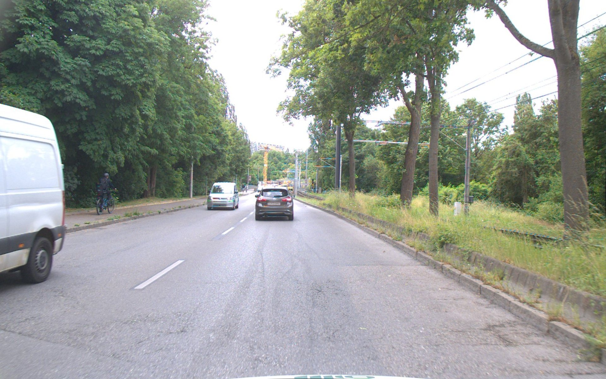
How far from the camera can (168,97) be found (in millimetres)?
32964

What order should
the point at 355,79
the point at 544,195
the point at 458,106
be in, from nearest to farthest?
the point at 355,79, the point at 544,195, the point at 458,106

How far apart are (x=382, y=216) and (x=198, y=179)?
42462 millimetres

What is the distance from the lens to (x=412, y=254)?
1194 centimetres

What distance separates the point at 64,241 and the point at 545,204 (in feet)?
108

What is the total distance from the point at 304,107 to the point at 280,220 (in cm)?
1011

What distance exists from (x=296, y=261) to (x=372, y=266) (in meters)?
1.59

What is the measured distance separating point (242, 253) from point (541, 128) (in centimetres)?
3714

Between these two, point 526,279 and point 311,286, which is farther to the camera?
point 311,286

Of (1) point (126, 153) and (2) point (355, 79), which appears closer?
(2) point (355, 79)

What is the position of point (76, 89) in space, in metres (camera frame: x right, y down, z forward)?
(-9.77, -3.90, 21.52)

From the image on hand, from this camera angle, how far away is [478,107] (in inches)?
2586

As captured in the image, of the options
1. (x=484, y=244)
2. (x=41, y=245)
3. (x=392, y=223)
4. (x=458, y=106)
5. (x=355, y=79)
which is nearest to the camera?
(x=41, y=245)

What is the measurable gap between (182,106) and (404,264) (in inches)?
1274

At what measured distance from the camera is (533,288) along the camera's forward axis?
689 cm

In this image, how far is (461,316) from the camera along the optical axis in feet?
20.1

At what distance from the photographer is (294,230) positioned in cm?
1832

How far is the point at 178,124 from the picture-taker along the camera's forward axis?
3495 centimetres

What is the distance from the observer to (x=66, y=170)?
348 inches

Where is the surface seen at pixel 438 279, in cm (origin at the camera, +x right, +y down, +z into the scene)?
(223, 150, 871)

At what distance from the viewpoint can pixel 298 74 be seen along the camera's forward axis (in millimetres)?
29989

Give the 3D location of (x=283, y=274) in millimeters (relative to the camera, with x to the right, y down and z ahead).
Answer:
(-432, 1478, 8999)

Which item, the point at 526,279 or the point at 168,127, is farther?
the point at 168,127
